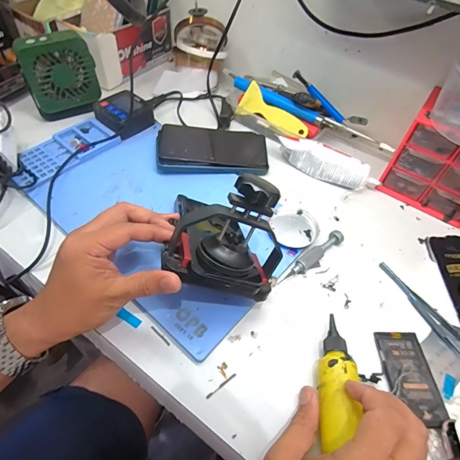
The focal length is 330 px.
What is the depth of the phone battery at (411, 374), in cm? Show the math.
Opposite edges: (391, 332), (431, 428)
Actual span parallel to the image plane: about 10.1 cm
Apparent span = sqrt((431 - 391)^2 + (428 - 332)^2) = 104 px
Distance = focal length * actual span / apparent span = 330 * 10.1 / 104 = 32.0 cm
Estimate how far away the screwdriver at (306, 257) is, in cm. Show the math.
Opposite edges: (278, 283), (342, 234)
Actual span parallel to the image plane: about 9.7 cm
Apparent span = sqrt((342 - 278)^2 + (283 - 234)^2) = 81 px
Distance = focal length * actual span / apparent span = 330 * 9.7 / 81 = 39.5 cm
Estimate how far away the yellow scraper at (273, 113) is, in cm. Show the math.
Opposite edges: (242, 96), (308, 129)
Actual span parallel to the image plane: about 11.9 cm
Apparent span = sqrt((308 - 242)^2 + (129 - 96)^2) = 74 px
Distance = focal length * actual span / apparent span = 330 * 11.9 / 74 = 53.1 cm
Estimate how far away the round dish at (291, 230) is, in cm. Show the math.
Opposite edges: (270, 225), (318, 225)
Actual span parallel to the image plane: about 6.1 cm
Apparent span = 318 - 270 = 48 px
Distance = focal length * actual span / apparent span = 330 * 6.1 / 48 = 41.9 cm
